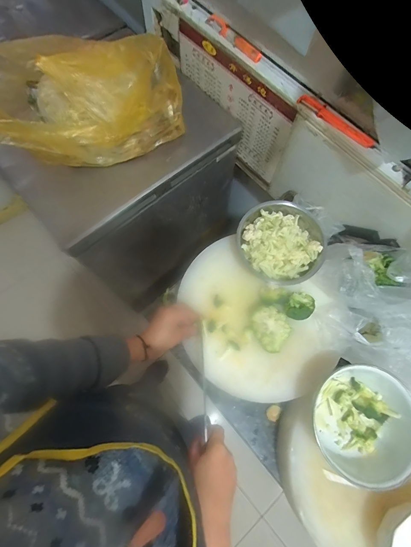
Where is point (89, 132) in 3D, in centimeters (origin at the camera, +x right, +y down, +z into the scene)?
(-23.9, -29.0, 58.3)

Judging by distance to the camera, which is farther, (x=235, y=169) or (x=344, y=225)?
(x=235, y=169)

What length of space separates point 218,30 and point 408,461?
100.2cm

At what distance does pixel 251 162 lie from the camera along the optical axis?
34.75 inches

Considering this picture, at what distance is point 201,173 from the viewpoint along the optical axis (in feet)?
2.73

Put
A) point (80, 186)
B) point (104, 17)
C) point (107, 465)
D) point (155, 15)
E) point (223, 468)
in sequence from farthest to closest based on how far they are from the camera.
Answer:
point (104, 17), point (155, 15), point (80, 186), point (223, 468), point (107, 465)

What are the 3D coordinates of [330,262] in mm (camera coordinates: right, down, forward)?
(272, -25, 613)

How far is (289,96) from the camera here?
0.65 meters

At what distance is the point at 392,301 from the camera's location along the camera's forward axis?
55.9 centimetres

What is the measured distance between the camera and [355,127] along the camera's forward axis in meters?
0.62

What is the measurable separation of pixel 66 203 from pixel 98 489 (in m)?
0.71

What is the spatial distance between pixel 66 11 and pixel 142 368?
55.04 inches

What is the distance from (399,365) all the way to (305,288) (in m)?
0.23

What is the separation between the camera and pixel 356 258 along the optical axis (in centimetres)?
53.8

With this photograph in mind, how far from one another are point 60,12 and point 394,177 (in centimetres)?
114.7

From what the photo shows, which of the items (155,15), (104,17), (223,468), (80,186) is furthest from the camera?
(104,17)

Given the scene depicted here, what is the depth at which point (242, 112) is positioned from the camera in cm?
77.8

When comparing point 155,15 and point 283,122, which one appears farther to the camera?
point 155,15

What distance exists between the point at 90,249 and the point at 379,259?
689mm

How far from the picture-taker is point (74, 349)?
17.04 inches

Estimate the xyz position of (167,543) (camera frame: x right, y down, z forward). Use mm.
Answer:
(-31, 220, 230)

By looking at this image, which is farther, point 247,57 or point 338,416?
point 247,57

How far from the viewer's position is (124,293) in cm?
111.9
